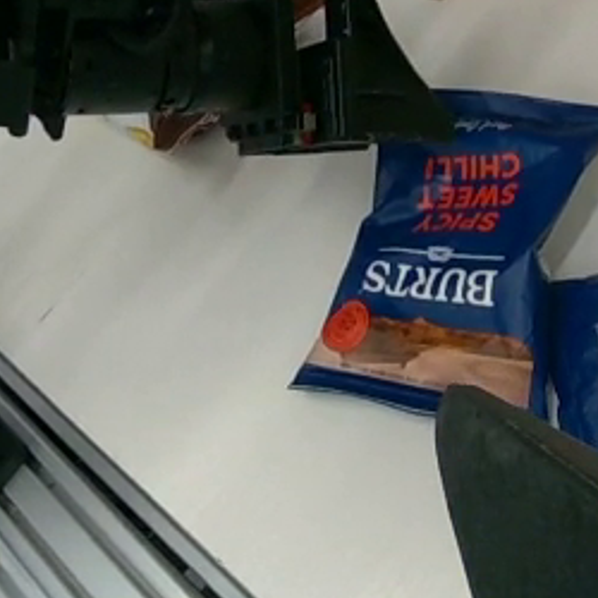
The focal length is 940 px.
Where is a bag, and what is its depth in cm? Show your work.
Location: (438, 307)
Edge pixels: (415, 411), (503, 95)
Span in the image = √((503 − 415)² + (411 − 95)²) = 328 px
Real span ≈ 18.1 cm
Depth = focal length × real span / span in the image = 940 × 18.1 / 328 = 51.9 cm
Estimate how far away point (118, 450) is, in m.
0.573
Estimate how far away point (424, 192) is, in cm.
52.0
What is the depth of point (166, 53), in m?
0.426
